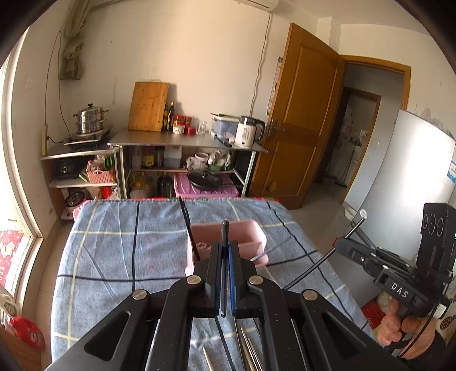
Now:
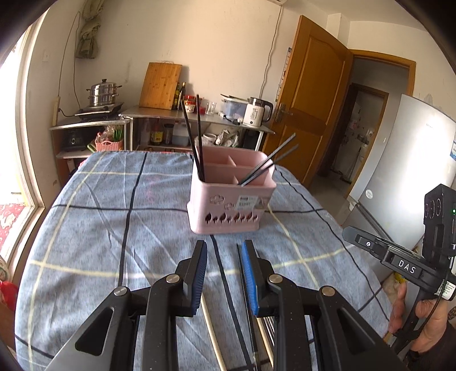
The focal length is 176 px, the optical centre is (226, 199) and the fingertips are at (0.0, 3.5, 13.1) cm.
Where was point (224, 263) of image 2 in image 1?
[223, 328]
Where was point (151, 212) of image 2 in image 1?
[153, 283]
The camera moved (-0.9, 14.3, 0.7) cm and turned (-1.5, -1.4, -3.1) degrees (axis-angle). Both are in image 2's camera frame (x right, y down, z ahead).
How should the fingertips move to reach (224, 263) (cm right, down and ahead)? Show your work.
In image 1: (223, 328)
Lens distortion: too large to triangulate
Depth by eye ~ 28.4 cm
Right of the camera ~ -0.2 cm
Down from the camera ~ 10.8 cm
Offset = (right, down, depth) - fingertips = (-0.2, 10.8, 28.4) - (0.0, 3.5, 13.1) = (-0.2, 7.3, 15.3) cm
Would the fingertips close on that exact spot? no
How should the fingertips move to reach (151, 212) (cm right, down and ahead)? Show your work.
In image 1: (153, 283)
Lens distortion: too large to triangulate
Depth by eye ~ 33.8 cm
Right of the camera ~ -15.4 cm
Down from the camera ~ 2.5 cm
Offset = (right, down, depth) - fingertips = (-15.4, 2.5, 33.8) - (0.0, 3.5, 13.1) = (-15.4, -1.0, 20.7) cm
Would the fingertips close on that exact spot? no
